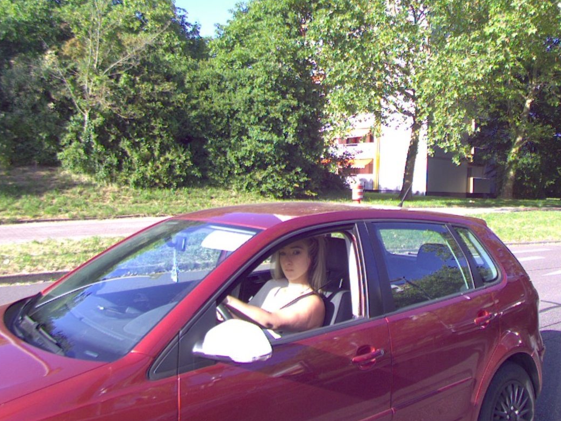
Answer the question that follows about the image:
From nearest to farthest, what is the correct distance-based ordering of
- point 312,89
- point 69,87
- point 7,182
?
point 7,182, point 69,87, point 312,89

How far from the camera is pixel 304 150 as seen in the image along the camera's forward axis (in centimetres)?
2361

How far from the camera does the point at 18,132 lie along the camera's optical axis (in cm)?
1976

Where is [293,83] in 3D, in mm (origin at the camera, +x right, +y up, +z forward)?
(565, 5381, 23288)

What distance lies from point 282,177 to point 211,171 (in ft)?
9.75

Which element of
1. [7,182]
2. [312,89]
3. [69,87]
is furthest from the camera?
[312,89]

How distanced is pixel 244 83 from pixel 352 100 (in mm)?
5072

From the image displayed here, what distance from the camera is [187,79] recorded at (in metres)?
22.6

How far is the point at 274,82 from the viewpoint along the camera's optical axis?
22.8 m

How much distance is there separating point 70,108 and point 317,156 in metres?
10.4

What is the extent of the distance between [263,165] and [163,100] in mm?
4782

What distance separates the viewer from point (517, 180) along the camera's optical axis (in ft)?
114

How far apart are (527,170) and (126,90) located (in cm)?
2903

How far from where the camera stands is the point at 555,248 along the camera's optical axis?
47.4ft

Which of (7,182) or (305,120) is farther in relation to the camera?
(305,120)

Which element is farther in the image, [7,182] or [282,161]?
[282,161]

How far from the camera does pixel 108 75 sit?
73.5 ft

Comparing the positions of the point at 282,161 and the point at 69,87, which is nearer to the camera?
the point at 69,87

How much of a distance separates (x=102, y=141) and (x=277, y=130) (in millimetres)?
7035

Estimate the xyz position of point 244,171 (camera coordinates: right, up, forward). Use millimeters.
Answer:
(-1480, 1548, 22176)

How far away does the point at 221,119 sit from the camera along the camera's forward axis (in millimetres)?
22372

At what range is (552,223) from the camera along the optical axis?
63.1 feet

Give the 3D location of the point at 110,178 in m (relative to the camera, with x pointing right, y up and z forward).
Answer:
(-6.15, 1.11, 19.75)
